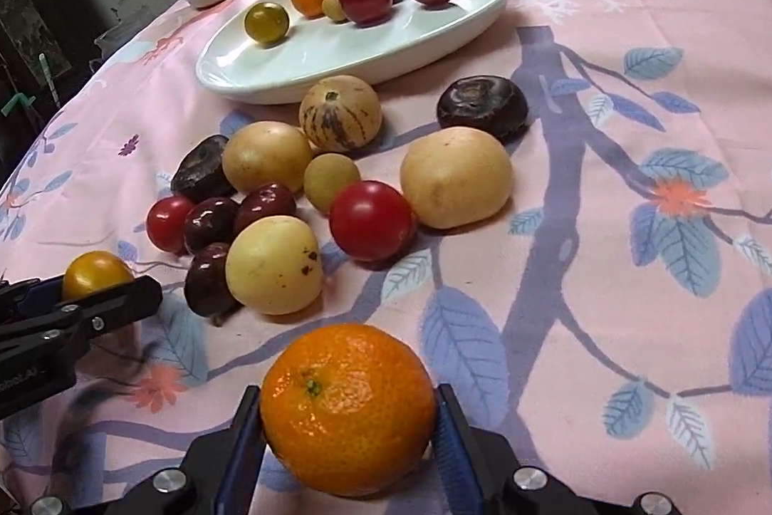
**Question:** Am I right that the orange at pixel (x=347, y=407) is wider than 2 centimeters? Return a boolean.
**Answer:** True

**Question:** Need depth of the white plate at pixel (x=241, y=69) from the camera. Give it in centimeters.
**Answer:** 32

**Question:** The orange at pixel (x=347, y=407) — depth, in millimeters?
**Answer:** 98

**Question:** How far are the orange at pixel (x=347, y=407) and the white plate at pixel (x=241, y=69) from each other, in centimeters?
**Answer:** 32

